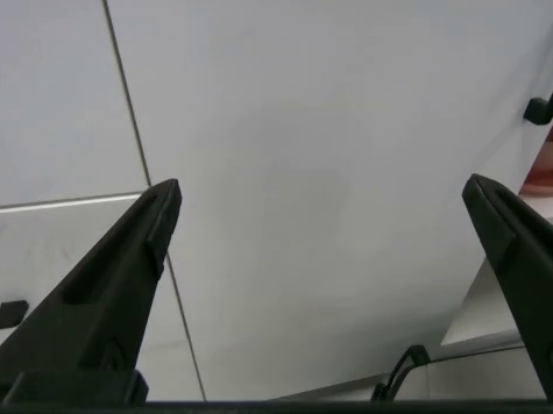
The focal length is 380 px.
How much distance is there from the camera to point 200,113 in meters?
0.284

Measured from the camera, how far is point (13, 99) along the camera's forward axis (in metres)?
0.259

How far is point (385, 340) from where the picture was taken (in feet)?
1.784

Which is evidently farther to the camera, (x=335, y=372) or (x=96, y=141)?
(x=335, y=372)

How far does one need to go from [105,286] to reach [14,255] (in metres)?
0.305

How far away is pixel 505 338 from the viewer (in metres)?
0.775

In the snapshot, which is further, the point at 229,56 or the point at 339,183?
the point at 339,183

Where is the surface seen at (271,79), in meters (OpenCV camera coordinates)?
(-0.003, -0.091, 0.277)

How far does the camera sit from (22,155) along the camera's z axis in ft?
0.926

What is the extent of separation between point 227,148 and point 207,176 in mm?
30

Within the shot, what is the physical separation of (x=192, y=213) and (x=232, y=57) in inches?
5.39

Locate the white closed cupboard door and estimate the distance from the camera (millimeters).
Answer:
[311, 198], 351 millimeters

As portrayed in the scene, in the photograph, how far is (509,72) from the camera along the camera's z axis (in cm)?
31.0

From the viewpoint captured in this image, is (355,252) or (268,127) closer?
(268,127)

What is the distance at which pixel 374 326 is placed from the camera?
0.514 m

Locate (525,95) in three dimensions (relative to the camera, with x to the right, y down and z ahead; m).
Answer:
(0.222, -0.099, 0.328)

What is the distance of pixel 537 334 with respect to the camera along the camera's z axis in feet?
0.288

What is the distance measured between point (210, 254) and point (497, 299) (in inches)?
24.66
